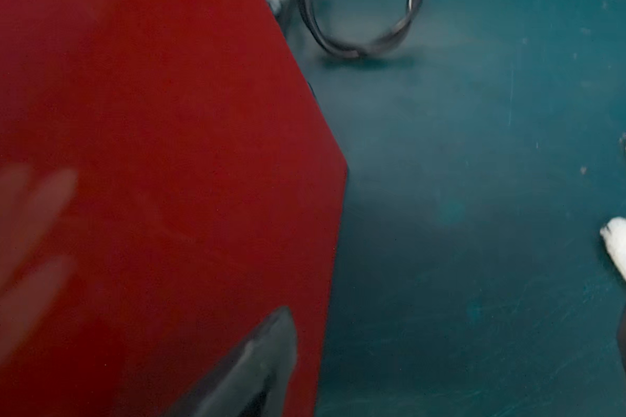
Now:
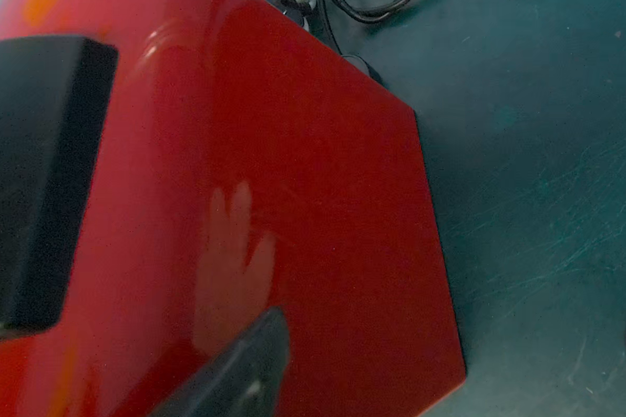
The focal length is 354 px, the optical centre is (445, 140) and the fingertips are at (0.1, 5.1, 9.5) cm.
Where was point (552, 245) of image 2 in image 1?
[466, 395]
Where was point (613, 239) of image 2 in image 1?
[540, 409]
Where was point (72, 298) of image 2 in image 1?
out of view
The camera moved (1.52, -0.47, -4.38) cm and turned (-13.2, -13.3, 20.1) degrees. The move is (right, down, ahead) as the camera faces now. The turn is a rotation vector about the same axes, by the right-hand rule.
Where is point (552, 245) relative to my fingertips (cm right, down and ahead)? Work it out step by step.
In image 1: (466, 395)
Lens distortion: small
With the camera's turn undone = (466, 395) rotated by (13.2, 13.3, -20.1) degrees = (611, 266)
Shift in x = 611 − 552 = 59 px
Pixels from centre = 611 − 445 = 166 px
Depth = (focal length × move right − pixels from centre × move ahead) / shift = (354 × 1.52 − 166 × (-4.38)) / 59 = (538.08 − (-727.08)) / 59 = 1265.16 / 59 = 21.4 cm
Right of the camera ≈ 6.4 cm
Down from the camera ≈ 5.9 cm
Offset = (right, down, depth) − fingertips = (6.4, 5.9, 21.4) − (0.1, 5.1, 9.5) = (6.3, 0.8, 11.9) cm
Would the fingertips close on that exact spot? no
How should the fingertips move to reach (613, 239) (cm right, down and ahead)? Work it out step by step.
In image 1: (540, 409)
Lens distortion: small
With the camera's turn undone = (540, 409) rotated by (13.2, 13.3, -20.1) degrees = (691, 262)
Shift in x = 691 − 613 = 78 px
Pixels from centre = 691 − 445 = 246 px
Depth = (focal length × move right − pixels from centre × move ahead) / shift = (354 × 1.52 − 246 × (-4.38)) / 78 = (538.08 − (-1077.48)) / 78 = 1615.56 / 78 = 20.7 cm
Right of the camera ≈ 9.8 cm
Down from the camera ≈ 5.5 cm
Offset = (right, down, depth) − fingertips = (9.8, 5.5, 20.7) − (0.1, 5.1, 9.5) = (9.7, 0.4, 11.2) cm
Would the fingertips close on that exact spot? no
